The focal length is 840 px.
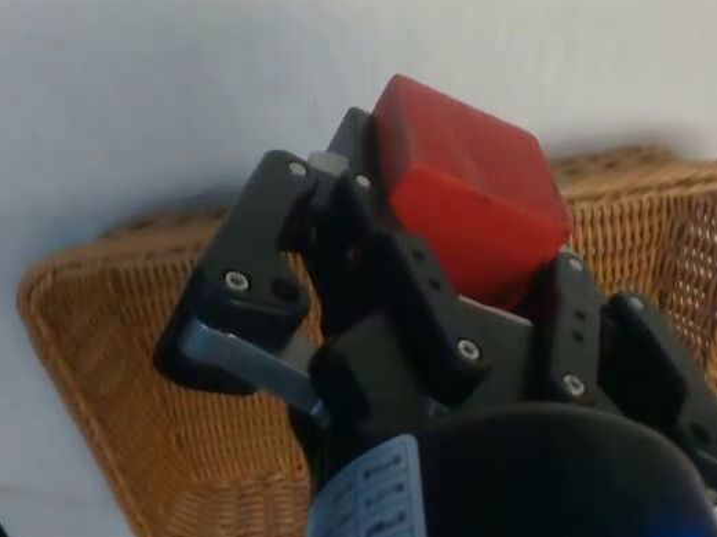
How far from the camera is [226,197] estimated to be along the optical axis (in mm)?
474

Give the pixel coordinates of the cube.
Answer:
[469, 201]

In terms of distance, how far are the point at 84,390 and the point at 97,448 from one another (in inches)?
1.85

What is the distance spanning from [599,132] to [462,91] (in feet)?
0.271

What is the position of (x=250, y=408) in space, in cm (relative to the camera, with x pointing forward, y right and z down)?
(57.5, -7.5, 9.7)

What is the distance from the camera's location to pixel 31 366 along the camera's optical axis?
545 millimetres

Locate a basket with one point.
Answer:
(138, 406)

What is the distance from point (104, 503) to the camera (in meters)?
0.644

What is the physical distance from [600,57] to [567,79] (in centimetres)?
1.9

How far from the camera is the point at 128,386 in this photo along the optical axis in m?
0.525

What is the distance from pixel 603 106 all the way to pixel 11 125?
311 millimetres

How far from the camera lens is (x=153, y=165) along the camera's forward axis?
0.457m

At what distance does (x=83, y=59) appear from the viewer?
1.363ft

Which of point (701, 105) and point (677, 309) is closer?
point (701, 105)

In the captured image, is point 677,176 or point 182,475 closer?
point 677,176

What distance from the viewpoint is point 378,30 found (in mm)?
420

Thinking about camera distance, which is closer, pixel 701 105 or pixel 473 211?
pixel 473 211

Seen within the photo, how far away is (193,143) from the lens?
1.478ft

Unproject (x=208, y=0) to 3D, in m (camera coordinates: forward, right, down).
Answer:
(0.403, -0.071, -0.127)
